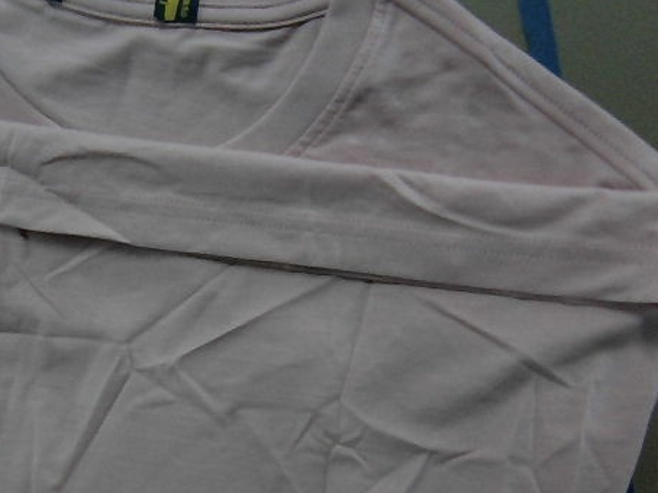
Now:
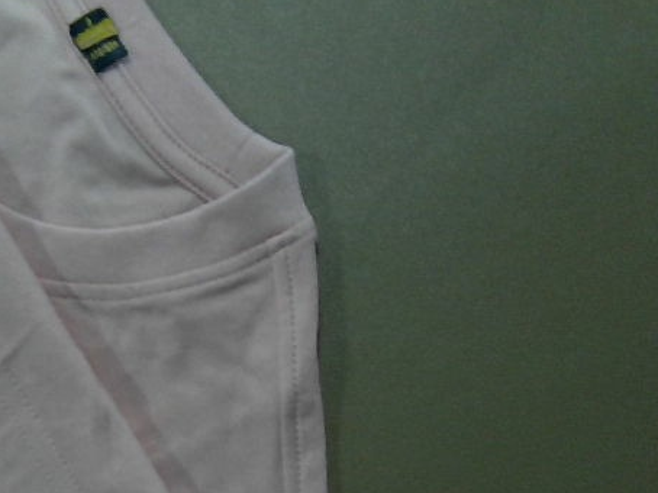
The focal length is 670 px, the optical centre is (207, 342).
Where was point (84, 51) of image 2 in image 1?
out of view
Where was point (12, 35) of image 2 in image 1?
out of view
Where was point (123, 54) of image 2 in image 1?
out of view
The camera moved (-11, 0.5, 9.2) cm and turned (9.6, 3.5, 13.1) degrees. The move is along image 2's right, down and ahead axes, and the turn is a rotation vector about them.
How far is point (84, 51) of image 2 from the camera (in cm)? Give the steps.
Match in image 1: out of view, so can't triangulate
Estimated depth ~ 19.2 cm
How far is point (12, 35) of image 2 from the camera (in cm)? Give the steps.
Match in image 1: out of view, so can't triangulate
Estimated depth ~ 19.5 cm
